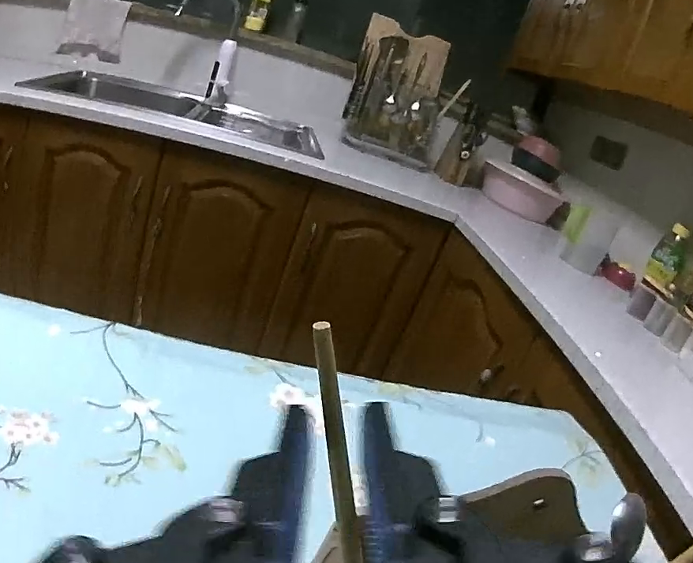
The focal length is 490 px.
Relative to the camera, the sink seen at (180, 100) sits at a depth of 1.32 meters.
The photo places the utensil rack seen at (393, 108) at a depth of 1.38 meters.
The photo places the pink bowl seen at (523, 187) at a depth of 1.45 meters.
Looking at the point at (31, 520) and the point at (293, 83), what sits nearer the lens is the point at (31, 520).
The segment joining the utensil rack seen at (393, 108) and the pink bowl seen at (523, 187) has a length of 0.48 meters.
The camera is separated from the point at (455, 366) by 1.02 meters.
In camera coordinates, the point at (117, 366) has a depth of 0.38 meters.
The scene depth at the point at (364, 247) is 1.19 meters.
